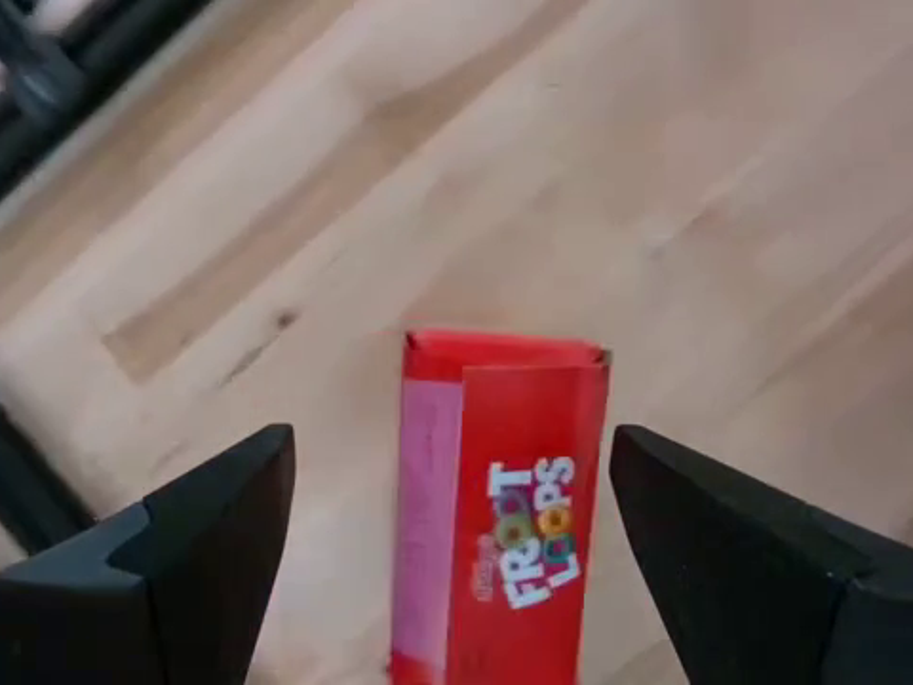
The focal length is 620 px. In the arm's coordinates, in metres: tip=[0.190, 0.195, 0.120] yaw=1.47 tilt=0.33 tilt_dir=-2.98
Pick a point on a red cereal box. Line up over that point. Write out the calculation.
Red cereal box: pixel (497, 503)
Going straight down, the gripper lands at: (462, 455)
Offset right in the image ≈ 0.007 m
Offset up in the image ≈ -0.007 m
Image right, in the arm's axes = (cos(yaw), sin(yaw)) = (cos(1.47), sin(1.47)) = (0.101, 0.995)
Image up, in the arm's axes = (-sin(yaw), cos(yaw)) = (-0.995, 0.101)
Move = offset right * image right + offset up * image up = 0.007 * (0.101, 0.995) + (-0.007) * (-0.995, 0.101) = (0.008, 0.006) m
New position = tip + move = (0.190, 0.195) + (0.008, 0.006) = (0.198, 0.201) m
Length of the move = sqrt(0.008^2 + 0.006^2) = 0.010 m
Lined up before the move (within 0.02 m)? 0.010 < 0.02, so yes
